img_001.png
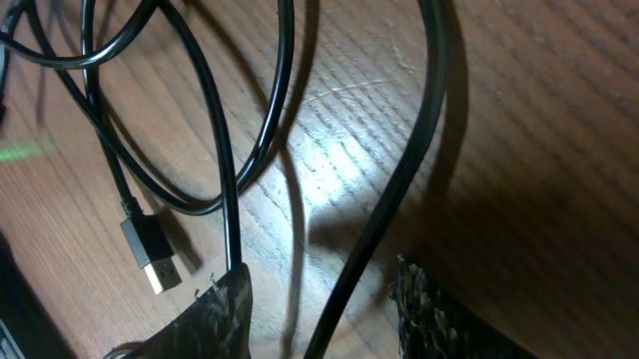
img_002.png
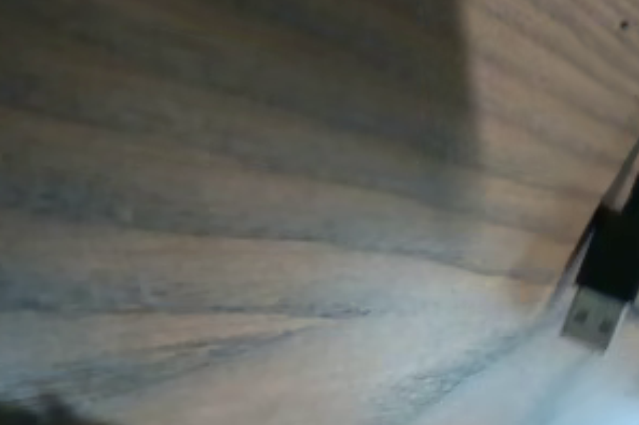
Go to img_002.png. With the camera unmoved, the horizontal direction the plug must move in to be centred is left.
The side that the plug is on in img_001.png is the left.
